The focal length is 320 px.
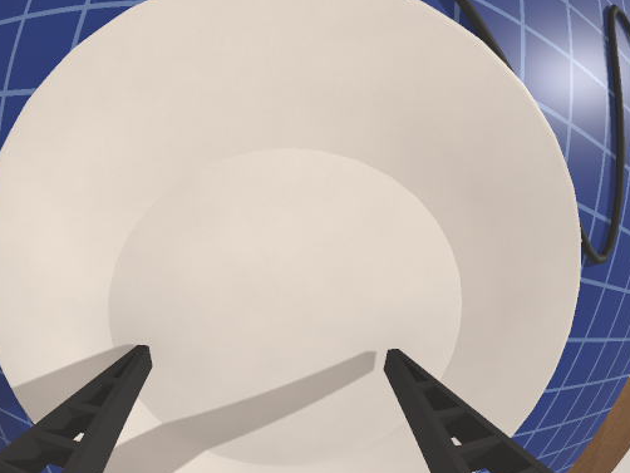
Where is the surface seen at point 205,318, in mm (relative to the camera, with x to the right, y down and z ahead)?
(-38, 29, 106)

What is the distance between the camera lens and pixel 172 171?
0.093 m

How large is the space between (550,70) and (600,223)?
8.5 centimetres

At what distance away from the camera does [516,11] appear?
101 millimetres

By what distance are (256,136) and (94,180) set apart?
0.179 ft

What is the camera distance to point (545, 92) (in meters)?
0.110

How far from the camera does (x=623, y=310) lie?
0.149 meters

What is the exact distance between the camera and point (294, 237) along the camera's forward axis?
4.11 inches

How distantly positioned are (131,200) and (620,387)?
375mm

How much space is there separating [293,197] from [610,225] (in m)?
0.179

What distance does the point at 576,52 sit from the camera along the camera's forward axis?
4.26 inches

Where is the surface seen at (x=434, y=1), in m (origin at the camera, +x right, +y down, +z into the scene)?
(0.049, -0.091, 0.097)

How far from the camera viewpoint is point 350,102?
0.304 feet

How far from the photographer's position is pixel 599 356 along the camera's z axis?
0.505 ft
